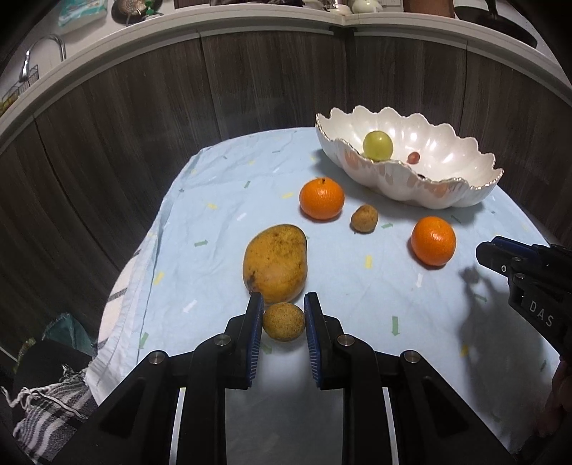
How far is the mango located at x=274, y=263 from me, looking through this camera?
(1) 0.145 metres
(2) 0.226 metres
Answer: 1
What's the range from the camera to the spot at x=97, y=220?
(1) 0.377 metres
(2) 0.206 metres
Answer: 1
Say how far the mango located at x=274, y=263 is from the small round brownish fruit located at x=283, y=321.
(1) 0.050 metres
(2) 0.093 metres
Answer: 1
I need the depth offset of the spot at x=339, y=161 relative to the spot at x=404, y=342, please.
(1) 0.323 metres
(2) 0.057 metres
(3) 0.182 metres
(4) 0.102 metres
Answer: 4
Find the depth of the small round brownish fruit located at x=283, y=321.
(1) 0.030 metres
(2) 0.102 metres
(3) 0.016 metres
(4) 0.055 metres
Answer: 2
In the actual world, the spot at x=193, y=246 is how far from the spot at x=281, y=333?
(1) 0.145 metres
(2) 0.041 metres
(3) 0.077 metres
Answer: 1
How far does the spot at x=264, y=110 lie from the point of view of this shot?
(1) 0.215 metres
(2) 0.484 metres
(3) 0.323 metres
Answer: 2
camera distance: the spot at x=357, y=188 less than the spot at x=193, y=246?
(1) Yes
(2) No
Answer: 2
